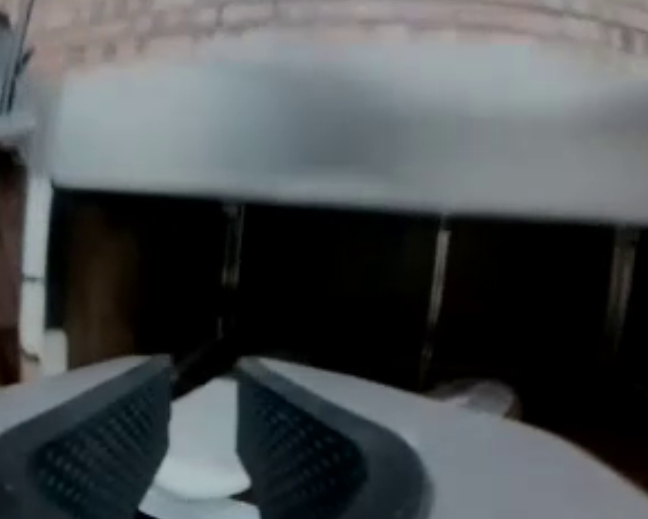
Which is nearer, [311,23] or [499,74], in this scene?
[499,74]

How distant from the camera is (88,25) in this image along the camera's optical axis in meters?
0.56

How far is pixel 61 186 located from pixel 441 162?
220 mm

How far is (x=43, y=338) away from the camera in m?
0.18

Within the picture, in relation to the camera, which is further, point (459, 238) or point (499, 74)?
point (459, 238)

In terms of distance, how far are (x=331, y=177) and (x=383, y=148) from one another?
0.03m

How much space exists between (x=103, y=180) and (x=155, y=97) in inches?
2.26

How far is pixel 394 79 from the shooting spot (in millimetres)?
139

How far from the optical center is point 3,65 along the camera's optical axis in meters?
0.43

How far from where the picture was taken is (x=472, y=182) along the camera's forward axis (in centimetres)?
14.5

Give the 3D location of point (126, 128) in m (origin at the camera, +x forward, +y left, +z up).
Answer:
(0.153, 0.106, 0.070)

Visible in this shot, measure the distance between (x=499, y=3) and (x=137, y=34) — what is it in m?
0.80

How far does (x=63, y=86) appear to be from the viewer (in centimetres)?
15.3

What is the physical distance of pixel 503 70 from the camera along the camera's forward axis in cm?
13.5

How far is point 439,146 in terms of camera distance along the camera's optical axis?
0.14 meters

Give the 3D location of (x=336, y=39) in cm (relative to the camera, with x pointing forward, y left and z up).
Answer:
(58.6, -4.8, 42.0)
